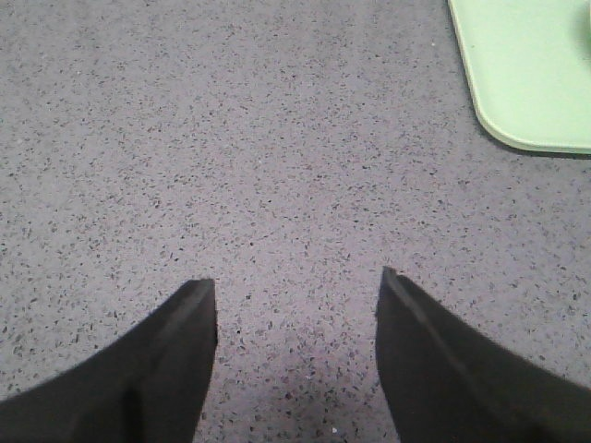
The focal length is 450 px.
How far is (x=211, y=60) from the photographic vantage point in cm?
35.7

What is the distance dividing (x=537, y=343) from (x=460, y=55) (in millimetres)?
234

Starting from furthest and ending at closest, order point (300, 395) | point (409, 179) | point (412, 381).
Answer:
point (409, 179)
point (300, 395)
point (412, 381)

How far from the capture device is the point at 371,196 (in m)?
0.287

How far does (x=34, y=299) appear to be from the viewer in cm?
24.2

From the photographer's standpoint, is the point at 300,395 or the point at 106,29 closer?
the point at 300,395

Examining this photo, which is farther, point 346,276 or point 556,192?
point 556,192

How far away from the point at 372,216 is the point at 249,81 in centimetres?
14.5

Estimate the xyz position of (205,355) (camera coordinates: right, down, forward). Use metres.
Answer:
(-0.022, 0.037, 0.108)

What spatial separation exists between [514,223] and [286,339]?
0.157m

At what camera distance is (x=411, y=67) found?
36.0cm

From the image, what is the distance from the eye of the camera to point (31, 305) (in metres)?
0.240

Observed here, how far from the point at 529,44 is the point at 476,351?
0.375 meters

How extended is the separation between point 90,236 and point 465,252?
22.0 centimetres

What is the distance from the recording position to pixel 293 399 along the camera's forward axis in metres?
0.218

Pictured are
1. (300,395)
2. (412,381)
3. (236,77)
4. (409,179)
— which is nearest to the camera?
(412,381)

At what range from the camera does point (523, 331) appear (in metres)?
0.241

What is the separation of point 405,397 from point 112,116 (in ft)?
0.941

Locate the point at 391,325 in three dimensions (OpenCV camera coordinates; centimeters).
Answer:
(2.3, 3.0, 10.9)

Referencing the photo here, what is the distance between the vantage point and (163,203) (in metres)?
0.278

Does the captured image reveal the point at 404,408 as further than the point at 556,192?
No

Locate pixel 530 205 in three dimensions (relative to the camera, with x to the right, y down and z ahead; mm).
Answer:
(148, 3, 288)

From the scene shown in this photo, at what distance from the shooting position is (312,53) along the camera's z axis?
0.365m
